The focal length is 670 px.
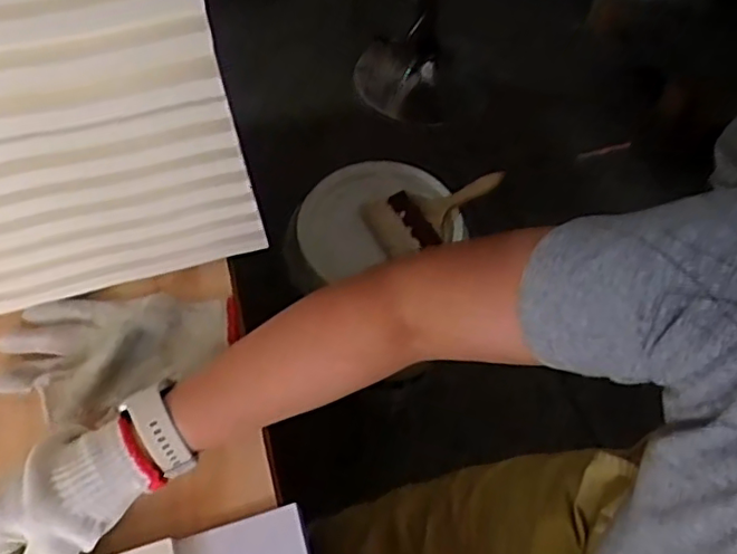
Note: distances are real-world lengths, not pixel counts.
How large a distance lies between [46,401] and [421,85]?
1.346 m

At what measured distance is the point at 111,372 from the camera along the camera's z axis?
0.480m

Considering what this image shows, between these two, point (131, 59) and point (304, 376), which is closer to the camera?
point (131, 59)

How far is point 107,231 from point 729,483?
41.3 cm

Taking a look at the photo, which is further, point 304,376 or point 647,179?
point 647,179

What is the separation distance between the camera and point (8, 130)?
0.386 metres

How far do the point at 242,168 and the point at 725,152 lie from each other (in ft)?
4.059

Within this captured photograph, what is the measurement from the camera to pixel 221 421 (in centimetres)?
41.5

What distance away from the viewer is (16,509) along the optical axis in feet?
1.254

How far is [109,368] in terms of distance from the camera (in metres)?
0.479

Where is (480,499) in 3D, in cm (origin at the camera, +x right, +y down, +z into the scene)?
(11.0, 21.9, 66.0)

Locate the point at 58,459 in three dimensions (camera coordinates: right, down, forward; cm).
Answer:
(-18.2, 10.7, 39.4)

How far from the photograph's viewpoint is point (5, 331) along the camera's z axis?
0.507 metres

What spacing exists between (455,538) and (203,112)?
47.1 cm

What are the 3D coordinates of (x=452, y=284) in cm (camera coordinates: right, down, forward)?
(5.2, 0.4, 41.5)

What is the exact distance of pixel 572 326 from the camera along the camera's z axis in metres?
0.337

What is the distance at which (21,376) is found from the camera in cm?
48.8

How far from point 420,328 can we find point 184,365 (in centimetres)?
18.4

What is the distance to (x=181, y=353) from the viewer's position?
49.6cm

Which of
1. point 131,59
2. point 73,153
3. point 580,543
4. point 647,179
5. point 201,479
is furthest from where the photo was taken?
point 647,179

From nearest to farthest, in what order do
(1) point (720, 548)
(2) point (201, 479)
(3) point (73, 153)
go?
(1) point (720, 548), (3) point (73, 153), (2) point (201, 479)

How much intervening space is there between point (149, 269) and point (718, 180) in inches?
51.03

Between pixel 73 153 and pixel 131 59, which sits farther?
pixel 73 153
